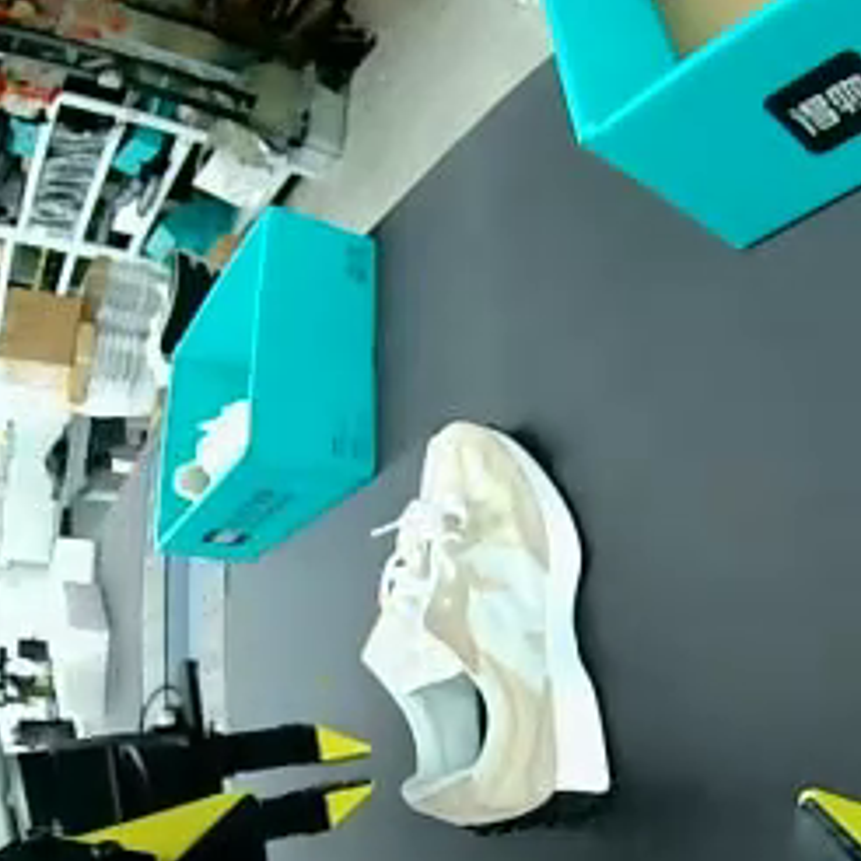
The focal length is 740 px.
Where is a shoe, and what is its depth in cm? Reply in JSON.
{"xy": [470, 652], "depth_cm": 42.5}
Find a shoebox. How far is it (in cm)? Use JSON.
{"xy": [789, 22], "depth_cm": 24.8}
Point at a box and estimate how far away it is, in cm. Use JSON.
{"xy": [36, 355], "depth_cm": 237.0}
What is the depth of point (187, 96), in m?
2.561
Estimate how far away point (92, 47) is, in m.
2.249
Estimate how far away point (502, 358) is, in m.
0.584
